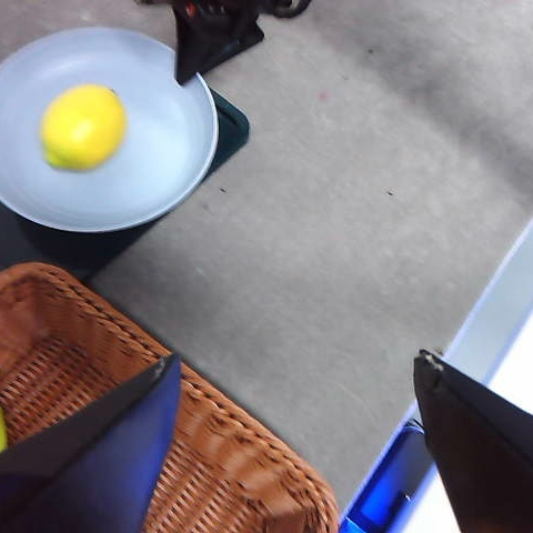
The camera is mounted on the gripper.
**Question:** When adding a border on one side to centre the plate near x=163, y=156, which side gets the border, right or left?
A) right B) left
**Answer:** B

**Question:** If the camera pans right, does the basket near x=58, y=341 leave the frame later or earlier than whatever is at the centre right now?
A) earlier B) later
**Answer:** A

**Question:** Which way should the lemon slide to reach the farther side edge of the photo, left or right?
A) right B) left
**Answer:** A

